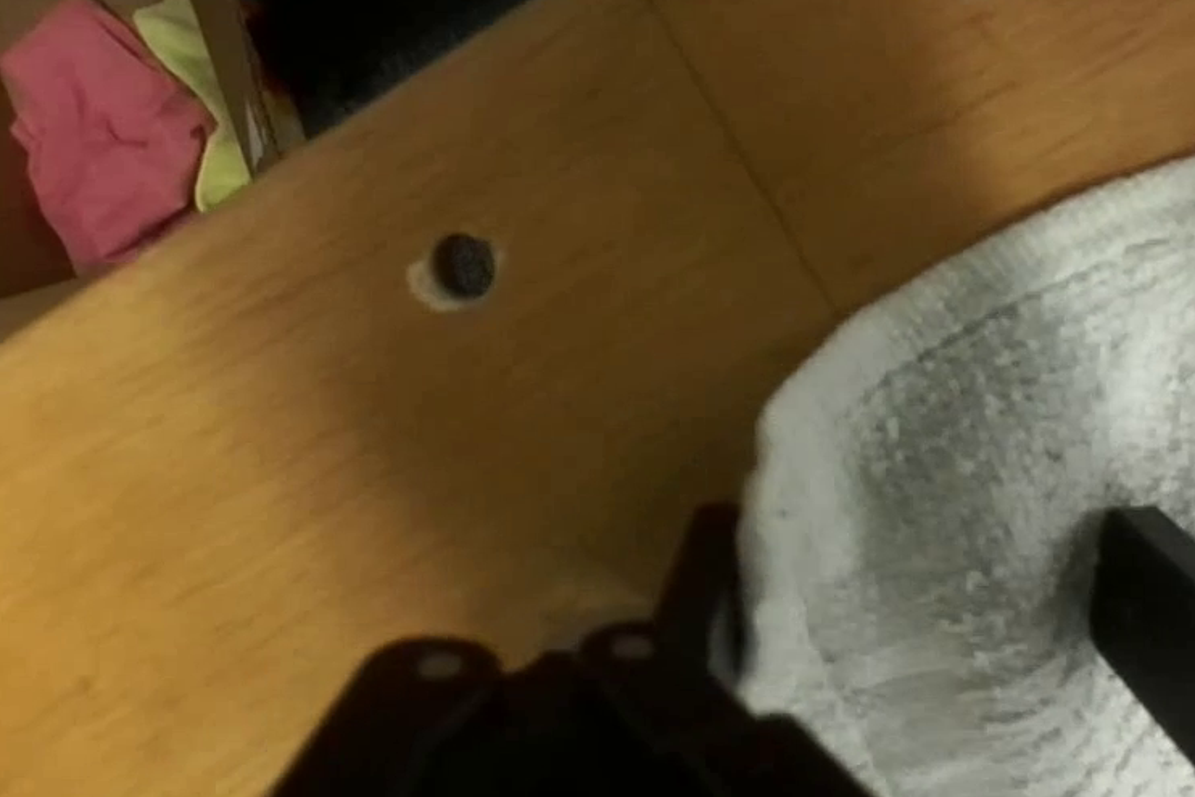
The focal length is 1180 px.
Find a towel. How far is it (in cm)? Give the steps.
Location: (115, 128)
Opposite edges: (33, 181), (168, 74)
Apparent size = √((168 − 33)² + (181 − 74)²) = 172 px
Actual size ≈ 14.7 cm
Distance from the camera = focal length × actual size ÷ apparent size = 1180 × 14.7 ÷ 172 = 100.8 cm
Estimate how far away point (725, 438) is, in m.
0.165
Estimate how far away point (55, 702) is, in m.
0.171
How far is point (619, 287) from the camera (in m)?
0.161
